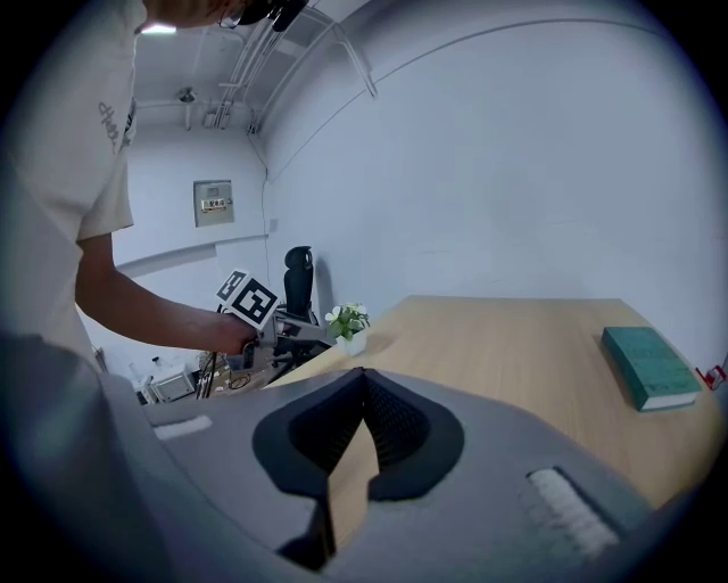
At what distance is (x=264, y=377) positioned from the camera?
1.44m

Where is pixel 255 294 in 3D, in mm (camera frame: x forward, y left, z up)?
(228, 159, -8)

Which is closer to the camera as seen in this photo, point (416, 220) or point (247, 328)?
point (247, 328)

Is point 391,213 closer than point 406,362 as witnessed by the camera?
No

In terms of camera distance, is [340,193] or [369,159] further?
[340,193]

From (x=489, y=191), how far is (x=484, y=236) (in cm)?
19.0

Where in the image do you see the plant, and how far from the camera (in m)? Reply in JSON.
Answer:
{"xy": [346, 326], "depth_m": 0.428}

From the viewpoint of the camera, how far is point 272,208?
1787mm

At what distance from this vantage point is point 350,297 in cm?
131.5

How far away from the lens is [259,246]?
6.029 feet

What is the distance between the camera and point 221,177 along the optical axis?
1403 millimetres

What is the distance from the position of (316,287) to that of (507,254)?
4.804 feet

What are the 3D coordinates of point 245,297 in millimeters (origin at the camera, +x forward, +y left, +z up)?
(217, 170, -13)

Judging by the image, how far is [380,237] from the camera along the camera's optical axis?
3.275 ft

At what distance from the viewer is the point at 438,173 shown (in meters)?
0.68

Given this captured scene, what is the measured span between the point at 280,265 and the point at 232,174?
1.25 metres

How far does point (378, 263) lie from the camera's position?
41.71 inches

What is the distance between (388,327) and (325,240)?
0.98 meters
